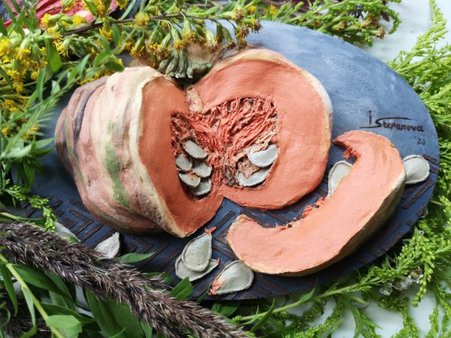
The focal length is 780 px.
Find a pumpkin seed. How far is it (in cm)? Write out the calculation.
Pixel: (232, 278)
Edge pixels: (210, 290), (250, 269)
Apparent span = √((250 - 210)² + (290 - 269)²) = 45 px
Actual span ≈ 2.5 cm
Depth = focal length × actual span / apparent span = 780 × 2.5 / 45 = 43.3 cm
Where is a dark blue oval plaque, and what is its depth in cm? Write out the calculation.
Pixel: (352, 109)
Edge pixels: (91, 245), (423, 106)
Apparent span = √((423 - 91)² + (245 - 106)²) = 360 px
Actual span ≈ 19.9 cm
Depth = focal length × actual span / apparent span = 780 × 19.9 / 360 = 43.1 cm
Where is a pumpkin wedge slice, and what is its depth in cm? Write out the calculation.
Pixel: (330, 217)
Edge pixels: (253, 269), (401, 161)
Apparent span = √((401 - 253)² + (269 - 161)²) = 183 px
Actual span ≈ 9.7 cm
Depth = focal length × actual span / apparent span = 780 × 9.7 / 183 = 41.3 cm
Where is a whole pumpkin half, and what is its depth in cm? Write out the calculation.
Pixel: (196, 141)
Edge pixels: (63, 160), (331, 121)
Apparent span = √((331 - 63)² + (160 - 121)²) = 271 px
Actual span ≈ 14.5 cm
Depth = focal length × actual span / apparent span = 780 × 14.5 / 271 = 41.7 cm
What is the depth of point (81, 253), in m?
0.376
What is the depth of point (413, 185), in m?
0.423
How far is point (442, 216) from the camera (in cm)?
44.0
